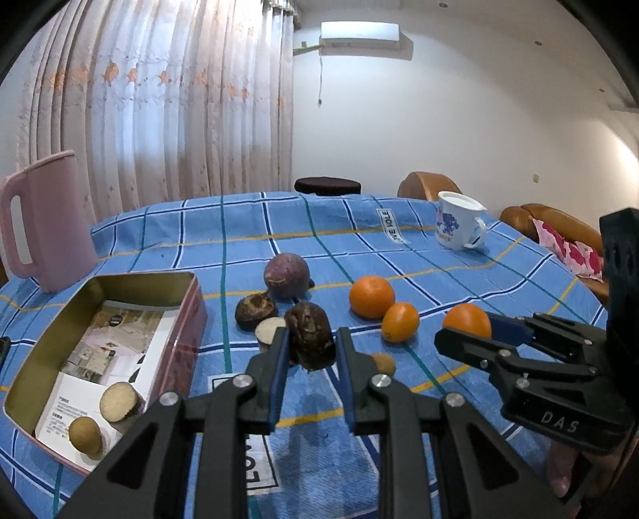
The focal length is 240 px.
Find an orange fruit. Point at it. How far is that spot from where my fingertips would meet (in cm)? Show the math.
Where the fingertips would meet: pixel (311, 336), depth ≈ 13.1 cm
Orange fruit: pixel (371, 296), depth ≈ 23.1 cm
Forward = object depth − fingertip depth = 23.1 − 13.1 = 10.0 cm
Right of the fingertips ≈ 5.7 cm
Down from the fingertips ≈ -1.2 cm
Total distance = √(forward² + right² + down²) = √(10.0² + 5.7² + (-1.2)²) = 11.6 cm
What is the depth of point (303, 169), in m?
2.49
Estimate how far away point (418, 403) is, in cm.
6.9
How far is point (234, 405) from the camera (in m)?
0.07
